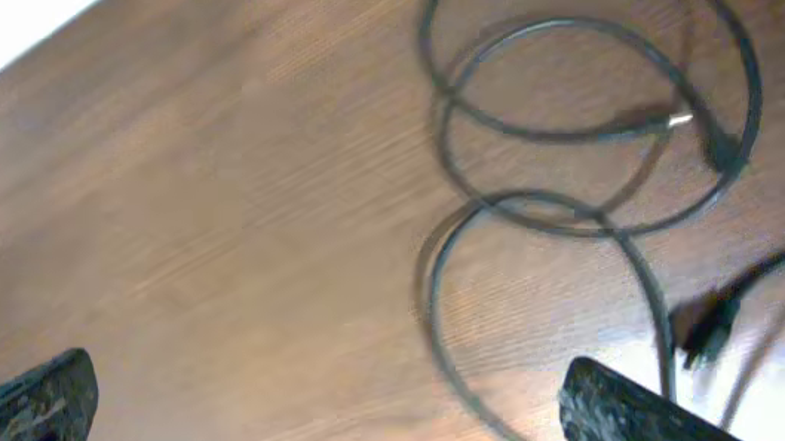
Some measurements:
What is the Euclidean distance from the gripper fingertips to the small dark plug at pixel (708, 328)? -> 31.6 cm
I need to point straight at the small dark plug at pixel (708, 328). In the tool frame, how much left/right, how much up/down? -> 23.5 cm right, then 12.2 cm down
